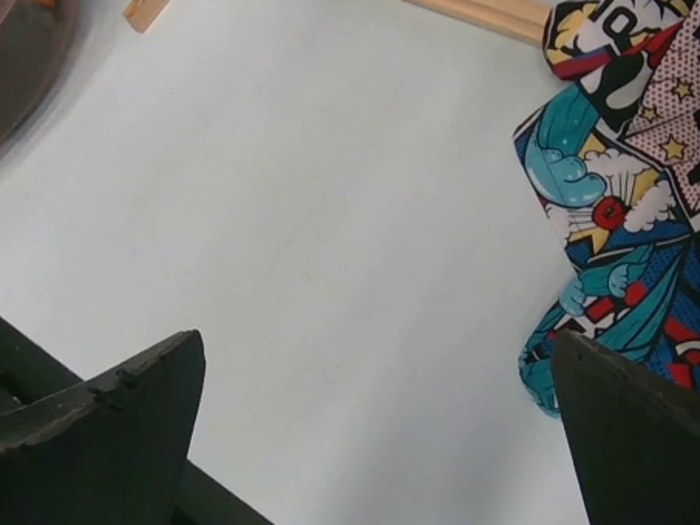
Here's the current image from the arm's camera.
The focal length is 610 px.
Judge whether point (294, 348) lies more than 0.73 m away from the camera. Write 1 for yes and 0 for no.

0

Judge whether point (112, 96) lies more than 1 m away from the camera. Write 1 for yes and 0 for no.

0

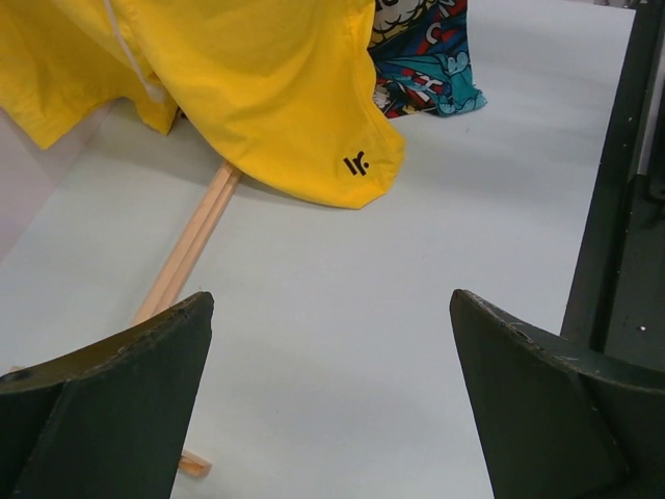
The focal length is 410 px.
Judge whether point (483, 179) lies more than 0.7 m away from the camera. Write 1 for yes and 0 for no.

0

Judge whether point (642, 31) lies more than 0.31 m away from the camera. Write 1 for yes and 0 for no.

1

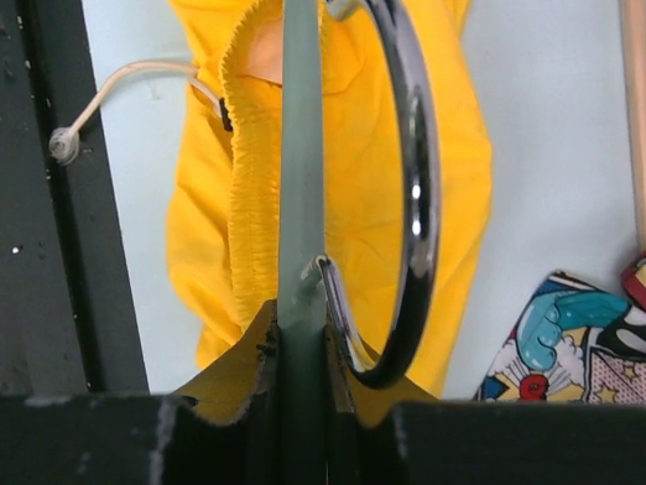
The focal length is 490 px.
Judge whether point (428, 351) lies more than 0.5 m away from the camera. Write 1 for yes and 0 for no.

0

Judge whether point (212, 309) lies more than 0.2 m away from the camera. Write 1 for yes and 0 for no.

1

